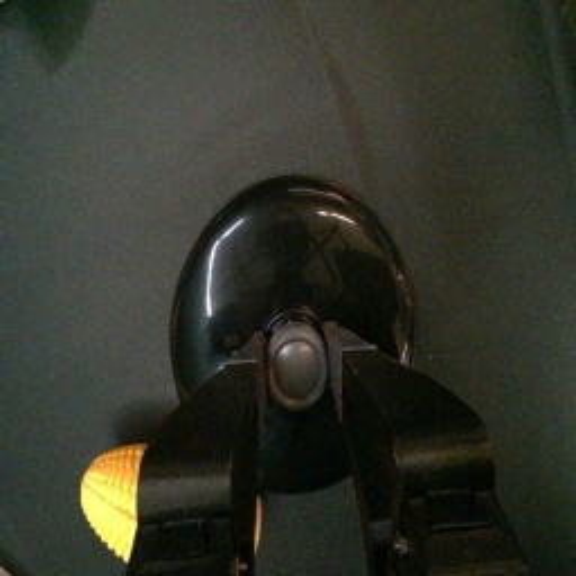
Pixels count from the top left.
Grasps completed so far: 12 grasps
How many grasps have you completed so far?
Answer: I have completed 12 grasps so far.
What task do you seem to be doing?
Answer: Grasping a lid by its knob.
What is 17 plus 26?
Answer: 17 plus 26 is 43.
From the small knob seen at column 293, row 367, how far is the spot at pixel column 487, row 354? Answer in inches.
Answer: 4.3 inches
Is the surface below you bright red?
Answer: No, it's dark grey.
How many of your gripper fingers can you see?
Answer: I can see two gripper fingers.
